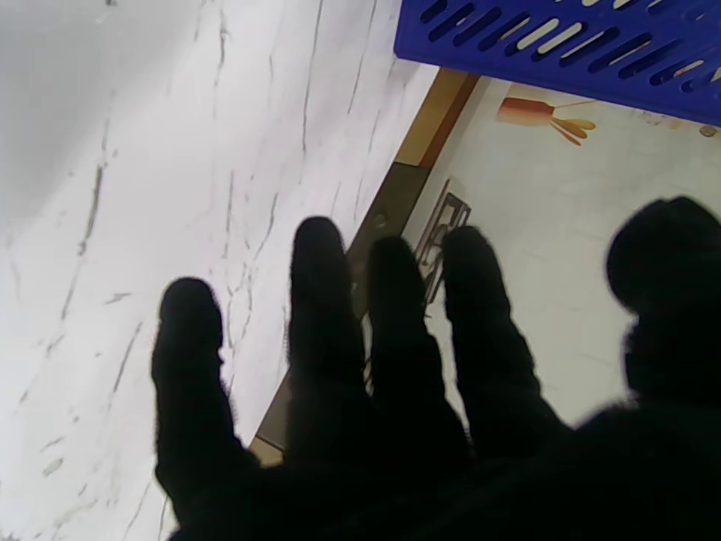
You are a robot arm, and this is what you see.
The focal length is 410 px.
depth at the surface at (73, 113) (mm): 148
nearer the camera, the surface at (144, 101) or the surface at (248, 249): surface at (144, 101)
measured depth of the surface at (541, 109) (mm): 875
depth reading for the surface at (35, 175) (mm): 142
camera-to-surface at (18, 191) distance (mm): 138
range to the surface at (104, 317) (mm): 199
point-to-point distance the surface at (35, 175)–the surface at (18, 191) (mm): 8
